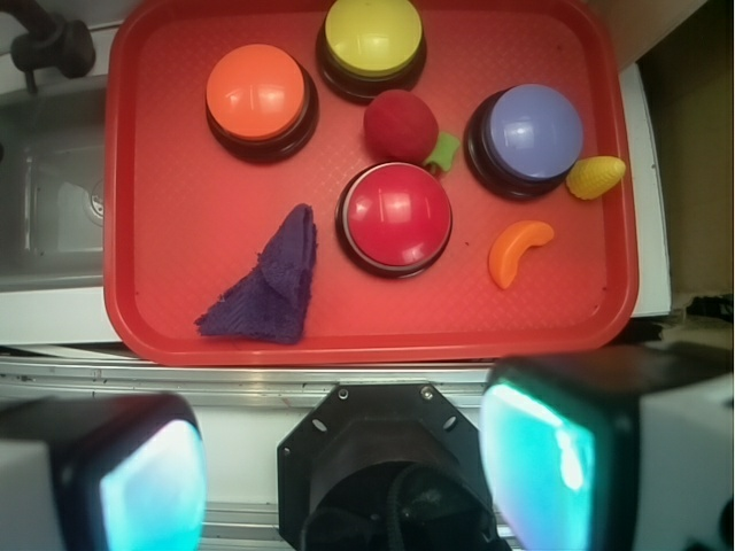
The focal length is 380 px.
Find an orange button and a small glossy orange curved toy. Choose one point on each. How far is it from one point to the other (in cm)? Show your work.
Orange button: at (256, 83), depth ≈ 26.0 cm
Small glossy orange curved toy: at (526, 234), depth ≈ 27.8 cm
Gap across the image ≈ 22.3 cm
Depth gap = 27.8 − 26.0 = 1.8 cm
Distance = √(gap across the image² + depth gap²) = √(22.3² + 1.8²) = 22.4 cm
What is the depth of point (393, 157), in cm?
28.5
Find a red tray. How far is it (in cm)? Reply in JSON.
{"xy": [192, 212], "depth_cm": 29.1}
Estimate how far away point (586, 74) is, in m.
0.303
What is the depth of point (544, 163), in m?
0.264
